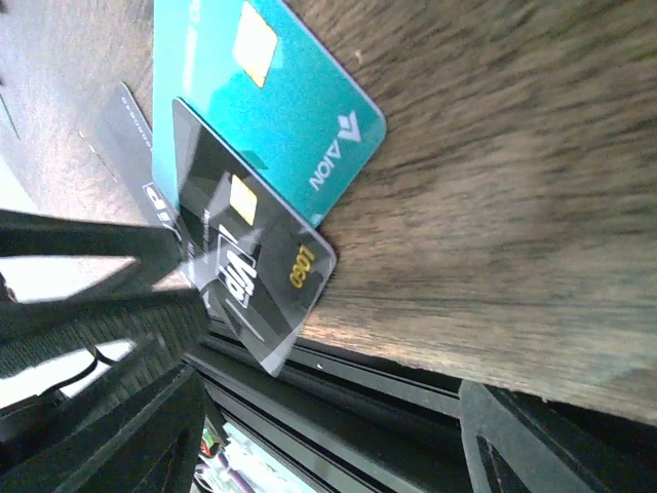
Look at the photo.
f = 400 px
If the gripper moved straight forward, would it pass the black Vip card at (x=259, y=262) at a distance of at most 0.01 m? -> No.
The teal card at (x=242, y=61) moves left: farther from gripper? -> Yes.
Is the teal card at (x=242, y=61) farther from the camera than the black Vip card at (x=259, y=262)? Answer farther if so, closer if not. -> closer
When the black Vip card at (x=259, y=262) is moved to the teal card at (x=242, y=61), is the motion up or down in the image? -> up
